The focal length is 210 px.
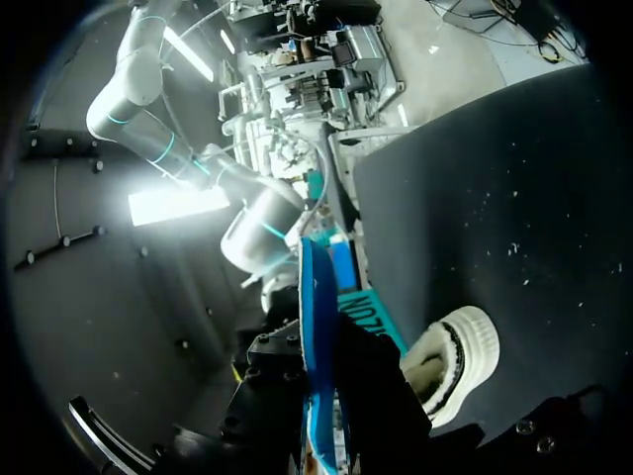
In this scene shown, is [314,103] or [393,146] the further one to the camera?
[314,103]

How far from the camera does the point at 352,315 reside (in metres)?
0.576

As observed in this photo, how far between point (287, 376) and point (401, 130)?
1419 millimetres

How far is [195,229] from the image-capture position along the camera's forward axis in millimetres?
3136

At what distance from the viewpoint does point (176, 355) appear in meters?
2.050

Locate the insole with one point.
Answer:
[316,328]

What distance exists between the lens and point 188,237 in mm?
2921

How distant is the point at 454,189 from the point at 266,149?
220.3 centimetres

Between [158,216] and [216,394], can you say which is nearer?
[158,216]

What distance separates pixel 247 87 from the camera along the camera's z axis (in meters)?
1.266

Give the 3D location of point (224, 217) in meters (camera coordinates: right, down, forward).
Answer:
(-2.166, -0.576, 4.221)

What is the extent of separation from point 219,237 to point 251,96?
3.252 meters

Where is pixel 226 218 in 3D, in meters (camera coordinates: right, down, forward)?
(-2.151, -0.568, 4.348)

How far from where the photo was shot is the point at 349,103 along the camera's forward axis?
2.500 meters

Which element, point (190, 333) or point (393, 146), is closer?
point (393, 146)

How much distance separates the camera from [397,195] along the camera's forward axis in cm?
31.4

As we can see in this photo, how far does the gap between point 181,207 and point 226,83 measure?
3.734 meters

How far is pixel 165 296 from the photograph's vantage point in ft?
7.155
